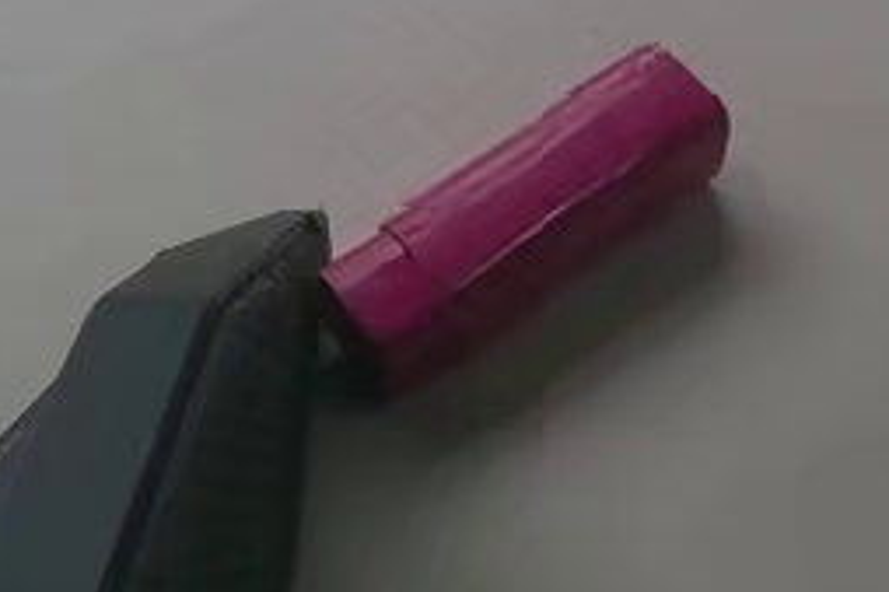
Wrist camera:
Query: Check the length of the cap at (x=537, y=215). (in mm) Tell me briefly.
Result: around 32 mm
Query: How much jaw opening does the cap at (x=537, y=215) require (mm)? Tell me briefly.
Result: The cap at (x=537, y=215): about 11 mm.
